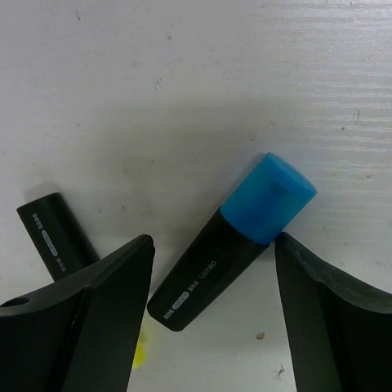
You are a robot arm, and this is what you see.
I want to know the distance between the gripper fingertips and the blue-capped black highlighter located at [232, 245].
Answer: It measures 15 mm.
